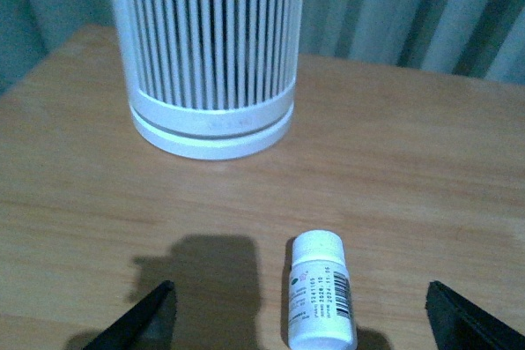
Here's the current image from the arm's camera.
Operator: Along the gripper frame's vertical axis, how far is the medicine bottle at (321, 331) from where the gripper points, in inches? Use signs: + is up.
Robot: -1.6
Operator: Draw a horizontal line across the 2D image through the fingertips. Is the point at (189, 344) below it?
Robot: yes
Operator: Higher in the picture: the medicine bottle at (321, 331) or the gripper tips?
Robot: the gripper tips
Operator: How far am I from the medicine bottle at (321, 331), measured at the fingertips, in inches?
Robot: 1.9
